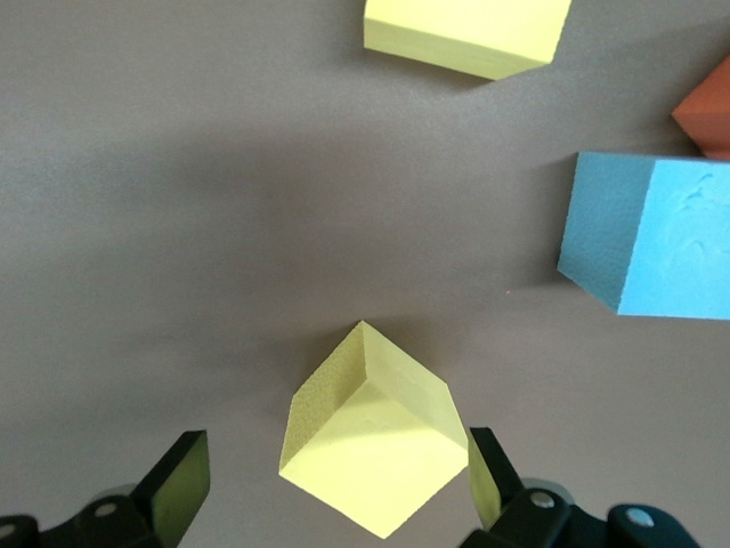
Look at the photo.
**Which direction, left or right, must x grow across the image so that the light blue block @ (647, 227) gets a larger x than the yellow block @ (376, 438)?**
Right

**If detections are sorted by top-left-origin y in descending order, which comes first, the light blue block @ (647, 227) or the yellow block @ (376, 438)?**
The yellow block

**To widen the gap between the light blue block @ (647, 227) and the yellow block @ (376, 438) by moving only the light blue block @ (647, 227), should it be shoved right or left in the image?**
Right

